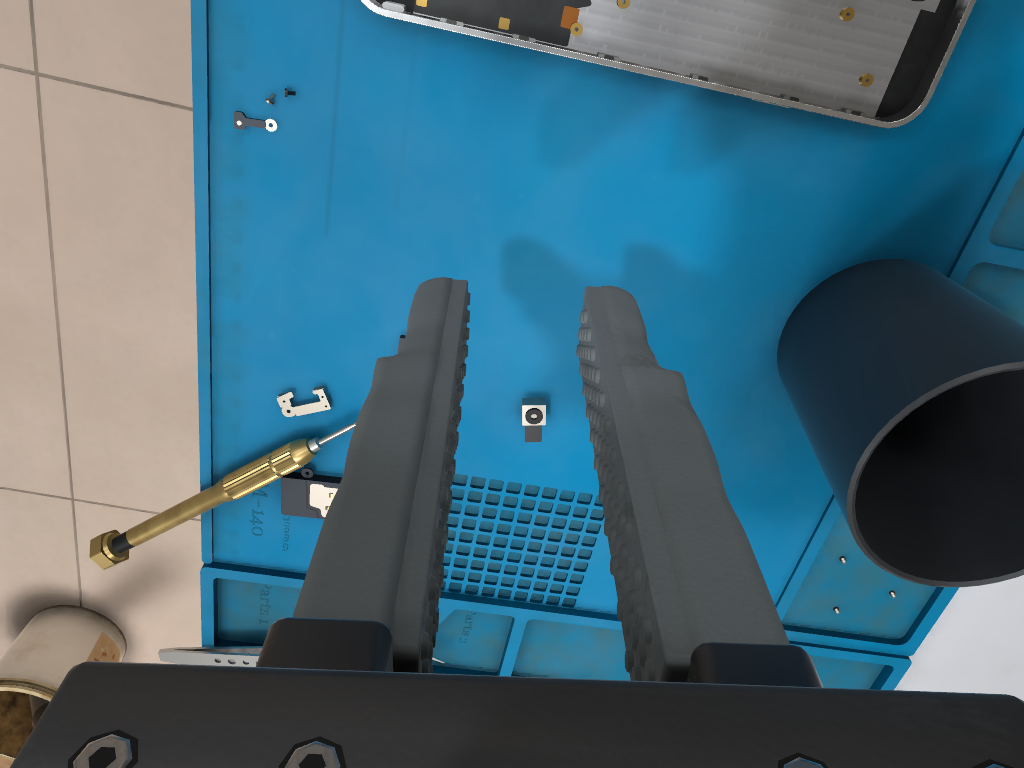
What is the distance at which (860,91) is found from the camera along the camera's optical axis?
205mm

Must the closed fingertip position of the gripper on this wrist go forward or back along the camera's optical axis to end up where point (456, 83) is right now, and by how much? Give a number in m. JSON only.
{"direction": "forward", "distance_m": 0.036}

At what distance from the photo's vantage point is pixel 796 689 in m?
0.063

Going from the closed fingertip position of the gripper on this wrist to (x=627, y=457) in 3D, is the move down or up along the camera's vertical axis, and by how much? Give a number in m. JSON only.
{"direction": "down", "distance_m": 0.026}

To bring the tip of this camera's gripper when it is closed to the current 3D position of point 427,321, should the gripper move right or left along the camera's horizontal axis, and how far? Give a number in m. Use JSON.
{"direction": "left", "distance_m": 0.019}

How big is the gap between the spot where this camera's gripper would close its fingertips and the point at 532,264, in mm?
67

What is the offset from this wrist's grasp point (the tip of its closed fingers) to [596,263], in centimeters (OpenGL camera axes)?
(2.3, 2.2, -6.3)

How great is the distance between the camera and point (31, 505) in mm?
1099

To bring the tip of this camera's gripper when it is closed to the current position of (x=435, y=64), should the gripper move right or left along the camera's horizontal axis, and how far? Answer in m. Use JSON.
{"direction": "left", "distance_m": 0.024}

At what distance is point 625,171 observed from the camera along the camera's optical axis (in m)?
0.216

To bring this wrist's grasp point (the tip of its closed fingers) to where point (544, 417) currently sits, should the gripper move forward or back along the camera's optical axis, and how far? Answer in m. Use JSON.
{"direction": "forward", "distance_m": 0.085}

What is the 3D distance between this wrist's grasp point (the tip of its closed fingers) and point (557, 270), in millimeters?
68

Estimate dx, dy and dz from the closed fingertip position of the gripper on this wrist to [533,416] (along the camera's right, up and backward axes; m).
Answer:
(0.005, -0.026, -0.085)

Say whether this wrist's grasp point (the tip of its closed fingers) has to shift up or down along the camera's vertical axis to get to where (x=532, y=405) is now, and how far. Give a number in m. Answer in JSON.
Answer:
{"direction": "down", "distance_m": 0.023}

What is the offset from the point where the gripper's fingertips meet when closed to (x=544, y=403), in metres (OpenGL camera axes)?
(0.008, -0.022, -0.084)

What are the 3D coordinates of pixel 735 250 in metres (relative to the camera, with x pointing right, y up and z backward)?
(0.069, 0.041, -0.229)

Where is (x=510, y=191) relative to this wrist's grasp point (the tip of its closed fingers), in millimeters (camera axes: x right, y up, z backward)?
(-3, 42, -51)

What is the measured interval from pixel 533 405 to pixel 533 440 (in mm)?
18
